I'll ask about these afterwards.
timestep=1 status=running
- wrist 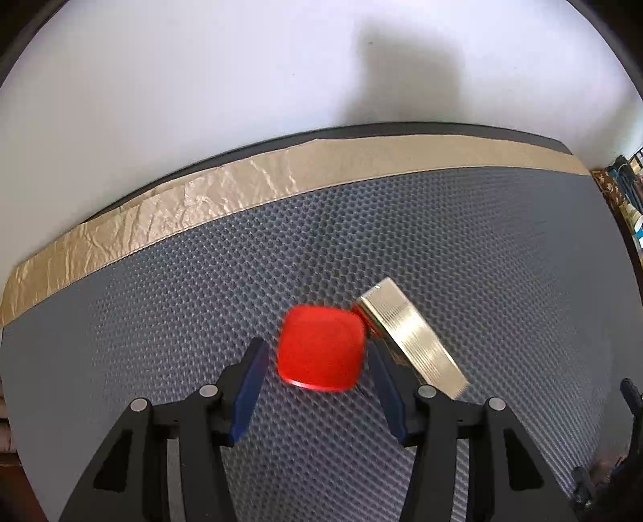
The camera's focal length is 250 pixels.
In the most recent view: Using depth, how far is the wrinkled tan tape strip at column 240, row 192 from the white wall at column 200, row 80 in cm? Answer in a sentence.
The direct distance between the wrinkled tan tape strip at column 240, row 192 and the white wall at column 200, row 80 works out to 10.1 centimeters.
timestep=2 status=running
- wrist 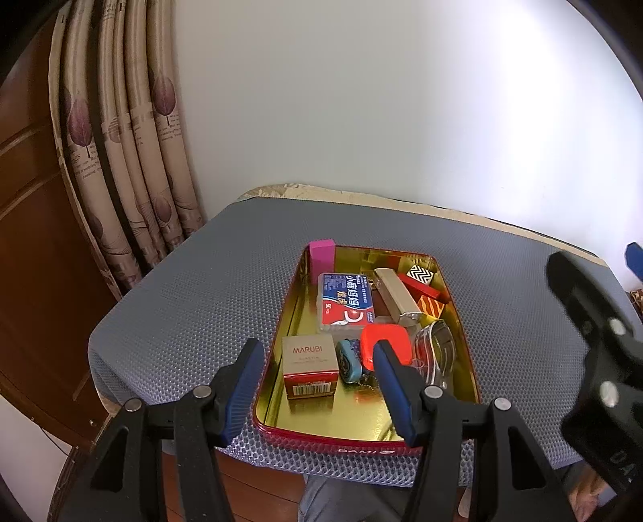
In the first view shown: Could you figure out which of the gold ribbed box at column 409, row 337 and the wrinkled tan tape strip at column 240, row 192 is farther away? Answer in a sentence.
Between the gold ribbed box at column 409, row 337 and the wrinkled tan tape strip at column 240, row 192, the more distant from the lens is the wrinkled tan tape strip.
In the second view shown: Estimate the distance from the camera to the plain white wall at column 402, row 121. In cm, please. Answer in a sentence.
The distance between the camera and the plain white wall at column 402, row 121 comes out to 45.7 centimeters.
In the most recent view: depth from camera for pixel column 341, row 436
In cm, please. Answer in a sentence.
In camera coordinates, pixel column 341, row 436 has a depth of 18.4 centimeters.
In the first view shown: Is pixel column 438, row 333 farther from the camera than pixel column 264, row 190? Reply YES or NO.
NO
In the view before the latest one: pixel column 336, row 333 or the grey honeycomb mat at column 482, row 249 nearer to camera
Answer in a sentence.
Between pixel column 336, row 333 and the grey honeycomb mat at column 482, row 249, the lens is nearest to pixel column 336, row 333.
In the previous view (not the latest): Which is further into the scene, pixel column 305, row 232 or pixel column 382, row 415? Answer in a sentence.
Of pixel column 305, row 232 and pixel column 382, row 415, the one with the larger depth is pixel column 305, row 232.
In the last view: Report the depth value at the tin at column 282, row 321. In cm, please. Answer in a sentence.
Relative to the camera, the tin at column 282, row 321 sits at a depth of 22.5 centimeters.
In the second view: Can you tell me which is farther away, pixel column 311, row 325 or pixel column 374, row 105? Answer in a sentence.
Of pixel column 311, row 325 and pixel column 374, row 105, the one with the larger depth is pixel column 374, row 105.
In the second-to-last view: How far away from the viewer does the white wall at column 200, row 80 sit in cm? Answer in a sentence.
The camera is separated from the white wall at column 200, row 80 by 12.7 centimeters.
